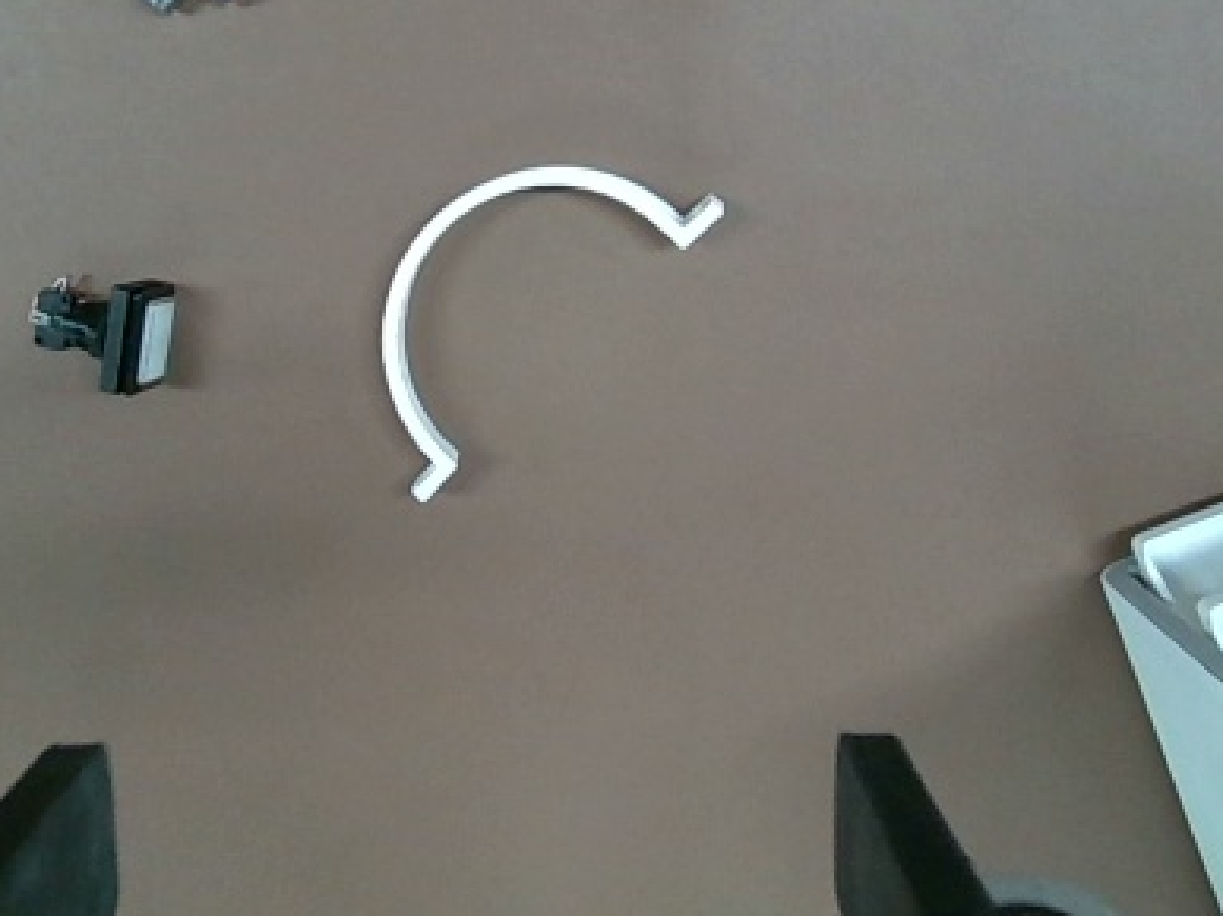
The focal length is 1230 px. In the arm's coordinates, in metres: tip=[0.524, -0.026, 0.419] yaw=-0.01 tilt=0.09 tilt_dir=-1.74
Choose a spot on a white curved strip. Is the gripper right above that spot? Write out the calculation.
White curved strip: at (541, 178)
Where the gripper would land: (547, 279)
Gap right in the image ≈ -0.001 m
Gap up in the image ≈ 0.048 m
Image right, in the arm's axes = (cos(yaw), sin(yaw)) = (cos(-0.01), sin(-0.01)) = (1.000, -0.010)
Image up, in the arm's axes = (-sin(yaw), cos(yaw)) = (0.010, 1.000)
Move = gap right × image right + gap up × image up = -0.001 × (1.000, -0.010) + 0.048 × (0.010, 1.000) = (-0.001, 0.048) m
New position = tip + move = (0.524, -0.026) + (-0.001, 0.048) = (0.523, 0.022) m
Length of the move = √((-0.001)² + 0.048²) = 0.048 m
Lined up (within 0.02 m)? 0.048 ≥ 0.02, so no
